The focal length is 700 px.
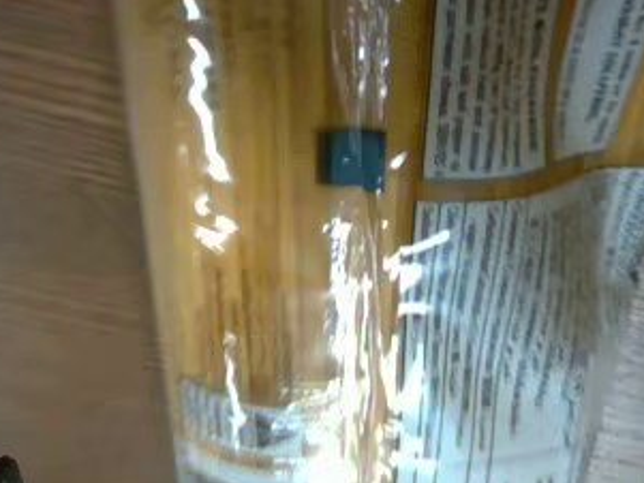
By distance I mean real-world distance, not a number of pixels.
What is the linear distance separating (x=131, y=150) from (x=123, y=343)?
45mm

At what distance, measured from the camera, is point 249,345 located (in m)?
0.106

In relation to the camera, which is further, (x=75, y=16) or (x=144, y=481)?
(x=144, y=481)

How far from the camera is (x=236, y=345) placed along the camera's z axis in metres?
0.107

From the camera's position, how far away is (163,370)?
156 millimetres

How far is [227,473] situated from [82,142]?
0.067 metres

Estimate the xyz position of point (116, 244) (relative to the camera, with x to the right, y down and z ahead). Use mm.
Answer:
(-42, 1, 142)

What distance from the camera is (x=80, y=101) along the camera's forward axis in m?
0.129

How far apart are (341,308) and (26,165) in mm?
73

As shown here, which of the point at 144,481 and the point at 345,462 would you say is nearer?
the point at 345,462

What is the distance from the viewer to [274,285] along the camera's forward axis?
0.335 feet

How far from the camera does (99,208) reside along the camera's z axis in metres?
0.139

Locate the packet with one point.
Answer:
(388, 244)

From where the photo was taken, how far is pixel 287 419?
0.109 m

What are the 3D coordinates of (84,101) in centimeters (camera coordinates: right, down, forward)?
(-4.4, -2.6, 12.9)

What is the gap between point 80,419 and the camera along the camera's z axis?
0.164 meters

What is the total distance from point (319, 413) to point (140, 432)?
0.073 m
